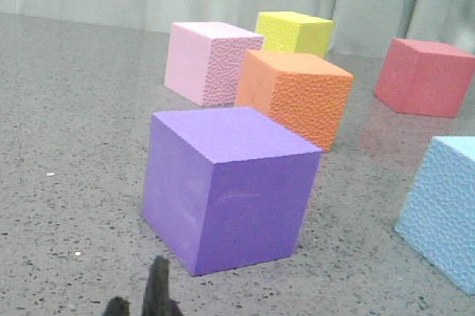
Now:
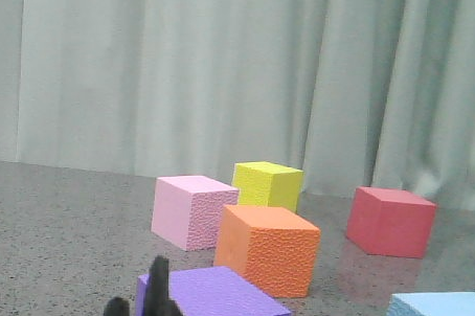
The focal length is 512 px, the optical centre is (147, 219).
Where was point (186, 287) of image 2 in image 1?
[205, 124]
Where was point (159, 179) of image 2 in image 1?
[174, 25]
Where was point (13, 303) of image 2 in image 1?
[17, 151]
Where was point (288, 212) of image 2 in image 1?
[317, 59]
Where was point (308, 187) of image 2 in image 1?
[335, 46]
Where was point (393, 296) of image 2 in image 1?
[434, 139]
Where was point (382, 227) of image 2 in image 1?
[416, 82]
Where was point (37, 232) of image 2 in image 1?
[41, 84]
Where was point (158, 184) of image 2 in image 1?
[173, 31]
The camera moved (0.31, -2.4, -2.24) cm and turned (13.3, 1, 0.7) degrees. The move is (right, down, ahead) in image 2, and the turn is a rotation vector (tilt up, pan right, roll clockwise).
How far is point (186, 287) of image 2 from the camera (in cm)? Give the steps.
Same point in image 1: (205, 124)
Lens distortion: small
Without the rotation = (205, 124) rotated by (-13.3, -1, -0.7) degrees = (195, 243)
Shift in y = 243 − 287 = -44 px
Pixels from centre = 243 − 219 = 24 px
Depth = (focal length × move down − pixels from centre × move ahead) ÷ shift = (512 × (-2.4) − 24 × (-2.24)) ÷ (-44) = (-1228.8 − (-53.76)) ÷ (-44) = -1175.04 ÷ (-44) = 26.7 cm
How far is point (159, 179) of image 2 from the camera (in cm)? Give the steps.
Same point in image 1: (174, 25)
Lens distortion: small
Without the rotation = (174, 25) rotated by (-13.3, -1, -0.7) degrees = (162, 152)
Shift in y = 152 − 179 = -27 px
Pixels from centre = 152 − 219 = -67 px
Depth = (focal length × move down − pixels from centre × move ahead) ÷ shift = (512 × (-2.4) − (-67) × (-2.24)) ÷ (-27) = (-1228.8 − 150.08) ÷ (-27) = -1378.88 ÷ (-27) = 51.1 cm
